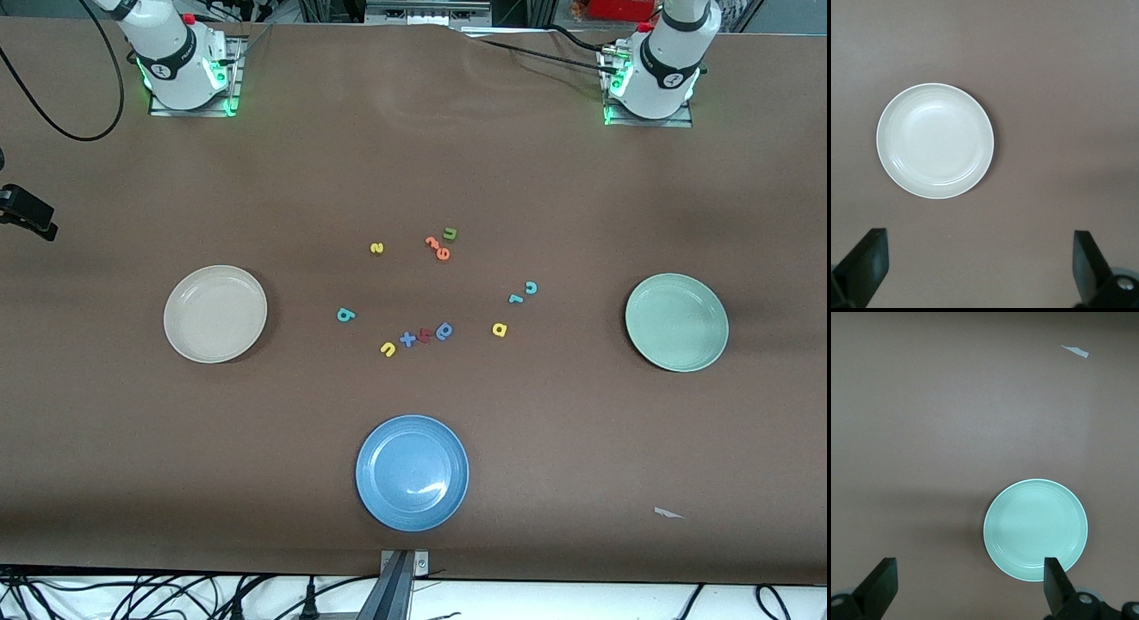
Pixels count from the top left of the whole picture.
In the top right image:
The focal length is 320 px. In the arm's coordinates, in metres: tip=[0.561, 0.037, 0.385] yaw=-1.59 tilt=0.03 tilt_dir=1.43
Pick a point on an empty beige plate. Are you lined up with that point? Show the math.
Empty beige plate: pixel (936, 140)
Spot straight below the gripper: (1001, 132)
Gap right in the picture ≈ -0.113 m
Gap up in the picture ≈ -0.013 m
Picture right, in the arm's axes = (cos(yaw), sin(yaw)) = (cos(-1.59), sin(-1.59)) = (-0.019, -1.000)
Picture up, in the arm's axes = (-sin(yaw), cos(yaw)) = (1.000, -0.019)
Move = gap right × picture right + gap up × picture up = -0.113 × (-0.019, -1.000) + (-0.013) × (1.000, -0.019) = (-0.011, 0.113) m
Goal = tip + move = (0.561, 0.037) + (-0.011, 0.113) = (0.550, 0.150) m
Distance to move = √((-0.011)² + 0.113²) = 0.114 m
Lined up (within 0.02 m)? 0.114 ≥ 0.02, so no
